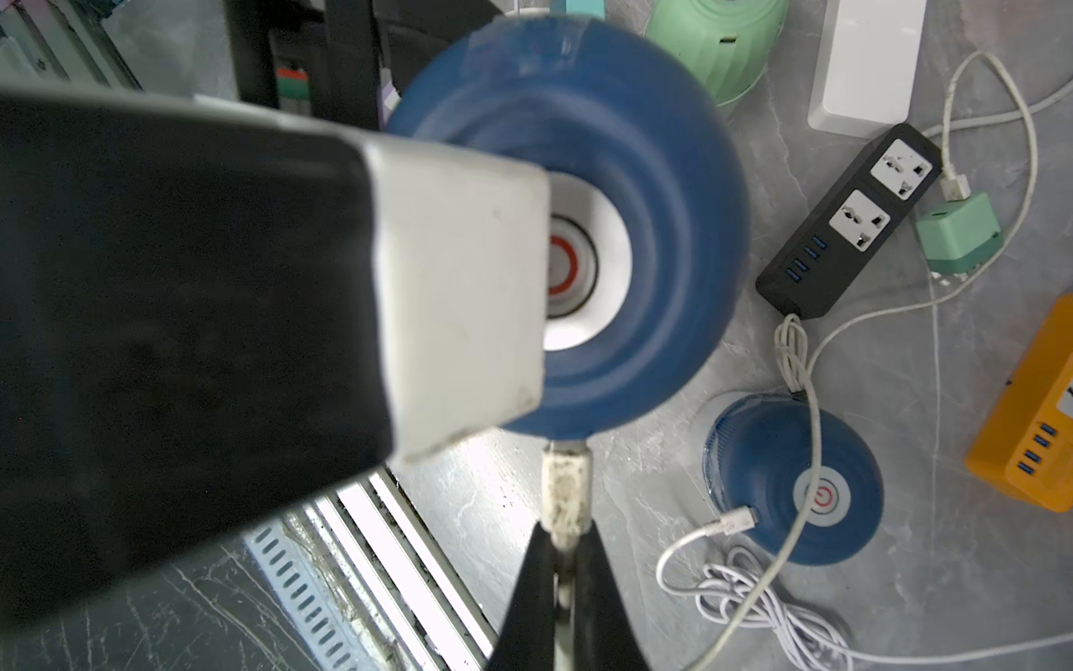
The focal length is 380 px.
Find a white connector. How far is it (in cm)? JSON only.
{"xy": [736, 520], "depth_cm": 20.6}
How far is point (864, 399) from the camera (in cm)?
30.9
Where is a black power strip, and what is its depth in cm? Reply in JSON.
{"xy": [849, 221], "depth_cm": 28.9}
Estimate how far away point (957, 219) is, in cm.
28.0
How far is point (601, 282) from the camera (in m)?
0.075
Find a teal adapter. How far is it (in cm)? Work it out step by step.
Position in the image: (958, 232)
Edges: (948, 202), (972, 268)
Size in the image = √((972 - 948)² + (268 - 202)²) = 70 px
Physical size ≈ 5.1 cm
Depth = focal length × physical size / size in the image = 380 × 5.1 / 70 = 27.7 cm
